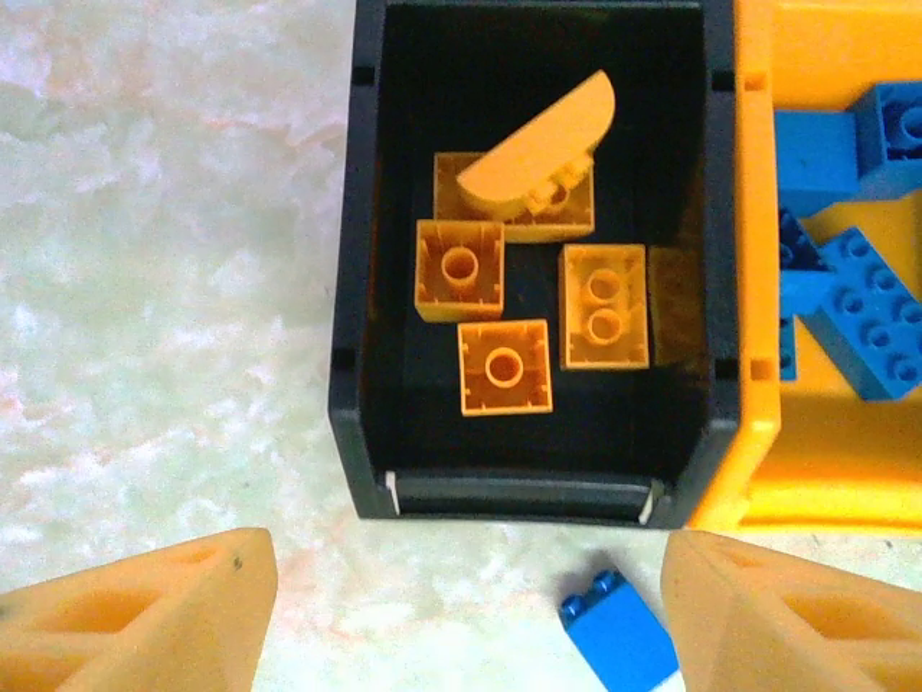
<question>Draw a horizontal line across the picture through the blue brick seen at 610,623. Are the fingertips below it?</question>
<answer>No</answer>
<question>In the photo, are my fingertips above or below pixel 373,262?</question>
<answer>Below</answer>
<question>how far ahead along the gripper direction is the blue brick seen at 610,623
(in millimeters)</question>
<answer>Approximately 70 mm</answer>
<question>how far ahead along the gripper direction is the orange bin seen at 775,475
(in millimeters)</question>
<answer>Approximately 83 mm</answer>
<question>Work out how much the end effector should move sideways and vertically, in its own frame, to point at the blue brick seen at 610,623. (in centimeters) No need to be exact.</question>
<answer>6 cm to the right / 13 cm down</answer>
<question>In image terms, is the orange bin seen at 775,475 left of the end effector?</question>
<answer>No</answer>
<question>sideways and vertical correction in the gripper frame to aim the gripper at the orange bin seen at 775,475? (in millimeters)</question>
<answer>107 mm to the right / 63 mm down</answer>
